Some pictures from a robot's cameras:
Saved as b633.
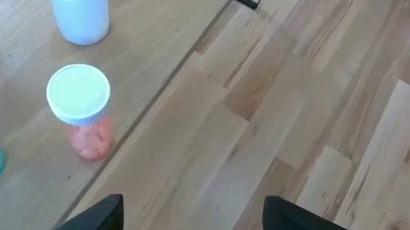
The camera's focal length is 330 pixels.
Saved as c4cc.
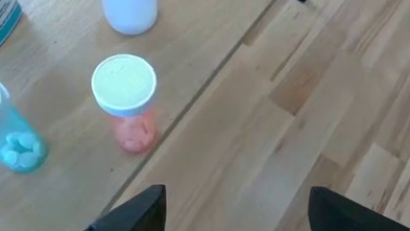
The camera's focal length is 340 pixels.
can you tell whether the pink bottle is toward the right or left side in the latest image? left
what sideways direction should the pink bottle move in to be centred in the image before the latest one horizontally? right
